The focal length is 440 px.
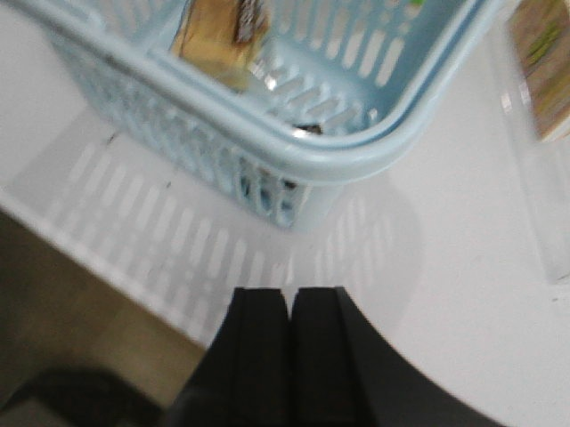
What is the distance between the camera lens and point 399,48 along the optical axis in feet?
1.36

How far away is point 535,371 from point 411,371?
354mm

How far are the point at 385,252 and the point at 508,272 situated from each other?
111 millimetres

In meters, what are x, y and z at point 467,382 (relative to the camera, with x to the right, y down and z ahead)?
(0.148, 0.143, 0.353)

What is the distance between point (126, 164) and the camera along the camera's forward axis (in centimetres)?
41.7

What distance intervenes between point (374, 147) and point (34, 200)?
32.4cm

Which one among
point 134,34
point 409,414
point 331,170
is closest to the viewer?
point 409,414

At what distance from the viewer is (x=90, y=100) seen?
39.8cm

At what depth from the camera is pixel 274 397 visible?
0.238 feet

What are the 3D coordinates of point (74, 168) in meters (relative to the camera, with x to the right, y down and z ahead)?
(-0.194, -0.032, 0.412)

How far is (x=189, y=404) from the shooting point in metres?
0.07

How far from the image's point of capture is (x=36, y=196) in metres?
0.40

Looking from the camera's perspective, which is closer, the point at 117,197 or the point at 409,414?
the point at 409,414

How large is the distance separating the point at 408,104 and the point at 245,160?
4.65 inches

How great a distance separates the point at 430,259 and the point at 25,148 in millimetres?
391

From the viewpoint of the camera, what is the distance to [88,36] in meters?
0.24

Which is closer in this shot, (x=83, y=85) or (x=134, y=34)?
(x=83, y=85)

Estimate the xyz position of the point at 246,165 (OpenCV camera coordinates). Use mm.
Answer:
(-25, -26, 305)

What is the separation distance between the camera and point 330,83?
1.492 ft

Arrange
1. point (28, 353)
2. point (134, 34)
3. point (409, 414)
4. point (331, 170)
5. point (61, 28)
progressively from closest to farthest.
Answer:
point (409, 414)
point (331, 170)
point (61, 28)
point (134, 34)
point (28, 353)

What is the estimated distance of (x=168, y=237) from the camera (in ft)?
1.28

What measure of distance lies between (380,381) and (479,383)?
0.33 m

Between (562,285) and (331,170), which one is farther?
(562,285)
